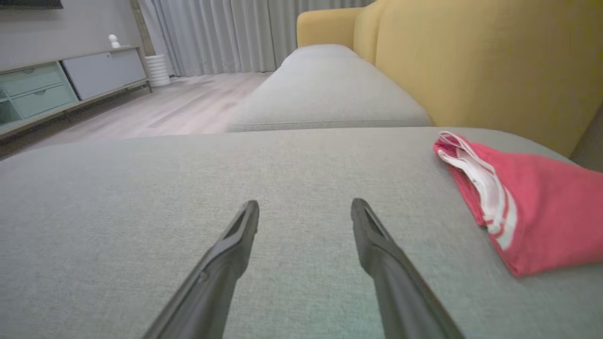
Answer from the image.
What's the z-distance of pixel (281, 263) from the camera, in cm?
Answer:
approx. 18cm
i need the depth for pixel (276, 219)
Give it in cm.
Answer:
approx. 22cm
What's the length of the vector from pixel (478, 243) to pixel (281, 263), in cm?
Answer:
approx. 16cm
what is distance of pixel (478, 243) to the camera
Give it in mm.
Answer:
approx. 188mm
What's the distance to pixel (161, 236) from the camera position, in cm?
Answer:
approx. 21cm
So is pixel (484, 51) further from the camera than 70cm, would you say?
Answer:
nope
